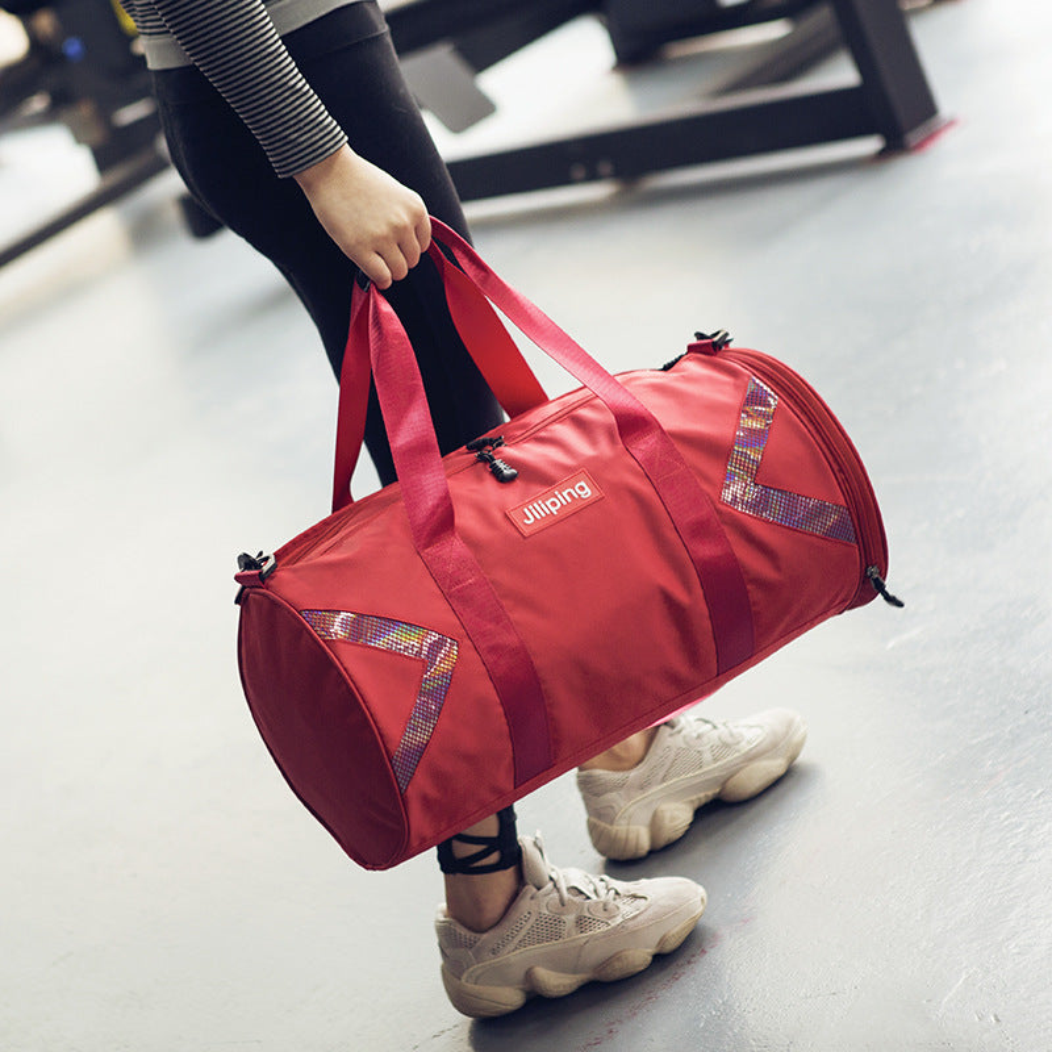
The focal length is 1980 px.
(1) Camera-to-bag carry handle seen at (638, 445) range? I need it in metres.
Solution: 1.52 m
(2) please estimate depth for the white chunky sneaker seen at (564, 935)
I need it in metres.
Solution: 1.61 m
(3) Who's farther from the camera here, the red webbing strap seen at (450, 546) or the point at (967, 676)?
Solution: The point at (967, 676)
